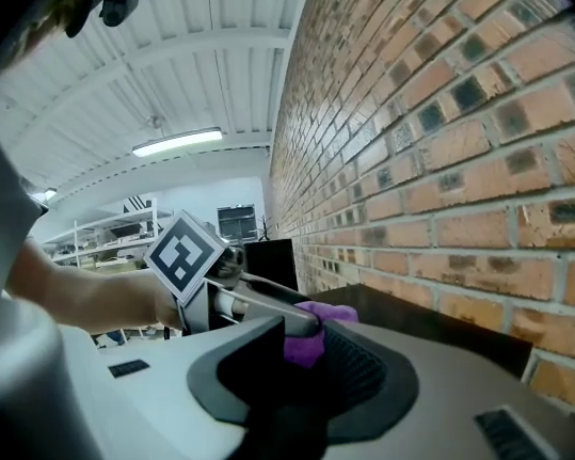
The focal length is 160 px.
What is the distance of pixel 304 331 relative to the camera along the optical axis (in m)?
0.14

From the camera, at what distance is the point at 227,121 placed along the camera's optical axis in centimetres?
203.4

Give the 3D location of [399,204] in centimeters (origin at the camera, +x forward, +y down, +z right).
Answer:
(27.1, -5.3, 21.9)

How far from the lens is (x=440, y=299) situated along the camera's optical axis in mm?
185

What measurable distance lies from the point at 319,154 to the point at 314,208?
0.859ft

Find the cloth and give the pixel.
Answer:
[304, 350]

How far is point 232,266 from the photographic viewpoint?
180 mm

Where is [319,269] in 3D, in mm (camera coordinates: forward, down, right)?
(811, 207, 166)

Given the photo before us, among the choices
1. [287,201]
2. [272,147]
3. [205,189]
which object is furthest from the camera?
[205,189]

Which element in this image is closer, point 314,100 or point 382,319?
point 382,319

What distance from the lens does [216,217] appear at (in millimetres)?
3708

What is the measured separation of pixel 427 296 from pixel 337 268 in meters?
0.39

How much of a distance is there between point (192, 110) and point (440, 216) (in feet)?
8.44

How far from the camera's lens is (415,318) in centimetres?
18.9

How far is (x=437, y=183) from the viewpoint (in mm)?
184

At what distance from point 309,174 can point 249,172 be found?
2322mm

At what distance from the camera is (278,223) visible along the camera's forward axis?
7.768 feet

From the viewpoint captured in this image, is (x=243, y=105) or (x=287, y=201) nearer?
(x=287, y=201)
